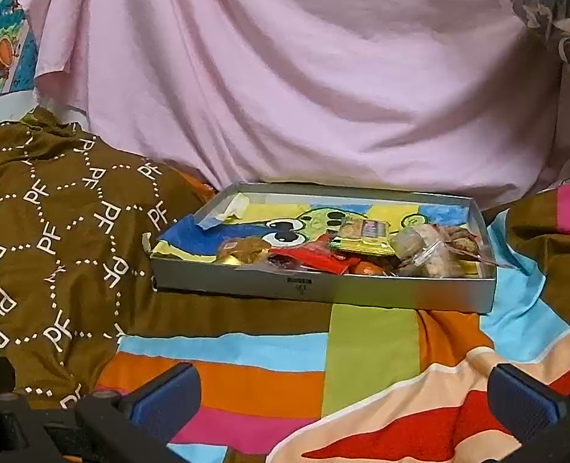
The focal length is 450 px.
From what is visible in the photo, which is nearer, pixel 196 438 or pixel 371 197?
pixel 196 438

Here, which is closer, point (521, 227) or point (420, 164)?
point (521, 227)

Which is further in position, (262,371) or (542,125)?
(542,125)

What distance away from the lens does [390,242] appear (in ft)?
1.390

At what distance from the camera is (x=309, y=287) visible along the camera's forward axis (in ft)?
1.365

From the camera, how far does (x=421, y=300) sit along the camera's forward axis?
0.391 m

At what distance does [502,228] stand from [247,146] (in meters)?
0.371

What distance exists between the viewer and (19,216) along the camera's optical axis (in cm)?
45.2

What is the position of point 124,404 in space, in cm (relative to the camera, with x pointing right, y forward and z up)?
(-3.8, 9.3, -3.8)

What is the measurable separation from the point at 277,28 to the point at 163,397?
0.634 metres

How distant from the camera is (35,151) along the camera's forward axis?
0.521 meters

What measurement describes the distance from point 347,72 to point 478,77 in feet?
0.637

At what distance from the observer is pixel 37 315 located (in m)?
0.361

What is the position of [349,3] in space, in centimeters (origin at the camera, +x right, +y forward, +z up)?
(8.8, 61.6, 34.8)

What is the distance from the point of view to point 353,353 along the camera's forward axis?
0.359m

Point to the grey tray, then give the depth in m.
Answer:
(323, 290), 0.414 m

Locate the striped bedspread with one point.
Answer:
[371,359]

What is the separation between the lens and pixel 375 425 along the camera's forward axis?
0.307 m

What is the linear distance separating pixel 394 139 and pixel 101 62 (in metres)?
0.481
